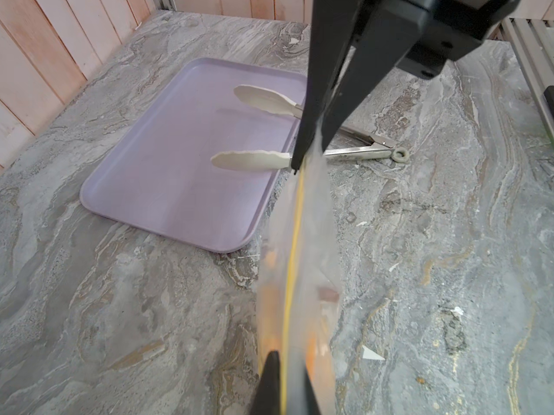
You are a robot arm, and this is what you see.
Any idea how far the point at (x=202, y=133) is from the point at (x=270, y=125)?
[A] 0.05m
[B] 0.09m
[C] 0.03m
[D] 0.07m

[B] 0.09m

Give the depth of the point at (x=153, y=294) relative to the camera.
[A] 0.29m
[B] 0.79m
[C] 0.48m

[A] 0.29m

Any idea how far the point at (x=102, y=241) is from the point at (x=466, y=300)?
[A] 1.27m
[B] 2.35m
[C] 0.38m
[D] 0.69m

[C] 0.38m

